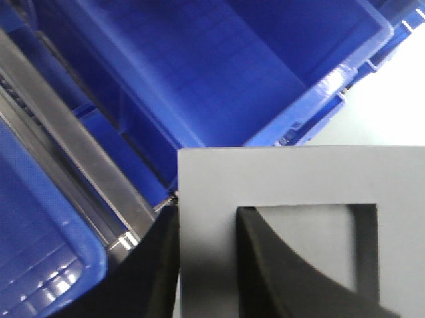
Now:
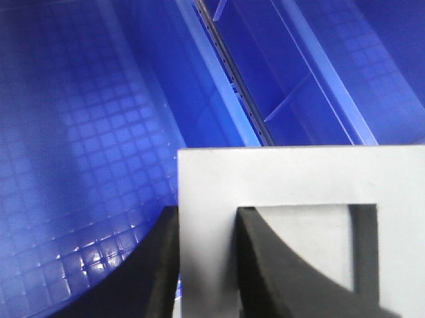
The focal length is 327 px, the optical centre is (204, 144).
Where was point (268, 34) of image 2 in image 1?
[78, 40]
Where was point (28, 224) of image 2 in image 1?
out of view
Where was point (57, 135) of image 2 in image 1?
out of view
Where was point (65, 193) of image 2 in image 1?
out of view
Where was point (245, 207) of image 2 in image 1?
moved
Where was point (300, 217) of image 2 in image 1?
moved
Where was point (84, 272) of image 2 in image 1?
out of view
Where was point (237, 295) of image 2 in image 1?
moved
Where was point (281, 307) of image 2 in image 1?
on the gripper
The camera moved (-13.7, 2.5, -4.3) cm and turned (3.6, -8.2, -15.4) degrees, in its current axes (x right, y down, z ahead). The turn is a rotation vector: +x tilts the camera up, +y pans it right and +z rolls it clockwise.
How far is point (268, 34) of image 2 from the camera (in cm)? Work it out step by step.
Same point in image 1: (78, 40)
Lens distortion: small
With the camera's turn undone = (78, 40) rotated by (-3.6, 8.2, 15.4) degrees = (158, 44)
Parallax in x = 158 - 268 = -110 px
Pixels from centre = 158 - 204 = -46 px
Depth = (focal length * move right - pixels from centre * move ahead) / parallax = (327 * (-13.7) - (-46) * (-4.3)) / (-110) = (-4479.9 - 197.8) / (-110) = -4677.7 / (-110) = 42.5 cm
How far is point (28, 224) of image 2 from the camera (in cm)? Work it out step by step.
Same point in image 1: out of view, so can't triangulate
Estimated depth: about 38.1 cm
